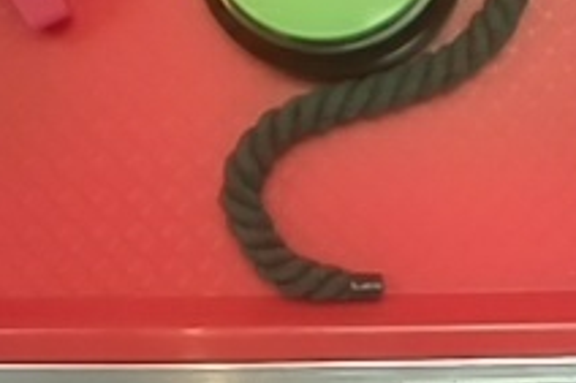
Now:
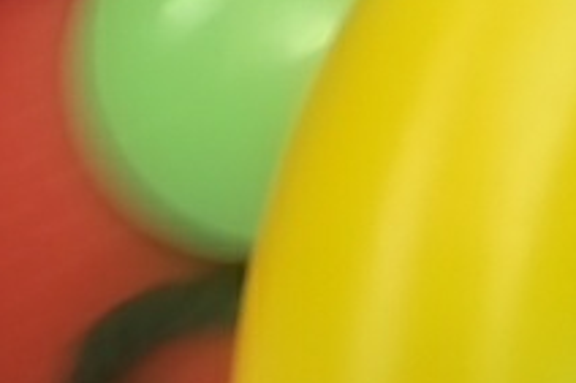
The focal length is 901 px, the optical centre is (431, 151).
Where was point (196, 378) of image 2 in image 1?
[324, 167]
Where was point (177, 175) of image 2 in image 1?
[281, 3]
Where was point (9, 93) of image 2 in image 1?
[152, 5]
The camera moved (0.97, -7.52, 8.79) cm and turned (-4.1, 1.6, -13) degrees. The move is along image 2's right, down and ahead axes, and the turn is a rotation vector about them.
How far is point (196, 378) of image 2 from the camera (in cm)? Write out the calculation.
Match in image 1: (324, 167)
Lens distortion: small
Without the rotation = (324, 167) rotated by (4.1, -1.6, 13) degrees = (305, 75)
Disparity in y = 75 - 378 = -303 px
Pixels from centre = 75 - 151 = -76 px
Depth = (focal length × move down - pixels from centre × move ahead) / disparity = (901 × (-7.52) - (-76) × 8.79) / (-303) = (-6775.52 - (-668.04)) / (-303) = -6107.48 / (-303) = 20.2 cm
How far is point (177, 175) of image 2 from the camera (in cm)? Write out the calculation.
Match in image 1: (281, 3)
Lens distortion: small
Without the rotation = (281, 3) rotated by (4.1, -1.6, 13) degrees = (298, -98)
Disparity in y = -98 - 175 = -273 px
Pixels from centre = -98 - 151 = -249 px
Depth = (focal length × move down - pixels from centre × move ahead) / disparity = (901 × (-7.52) - (-249) × 8.79) / (-273) = (-6775.52 - (-2188.71)) / (-273) = -4586.81 / (-273) = 16.8 cm
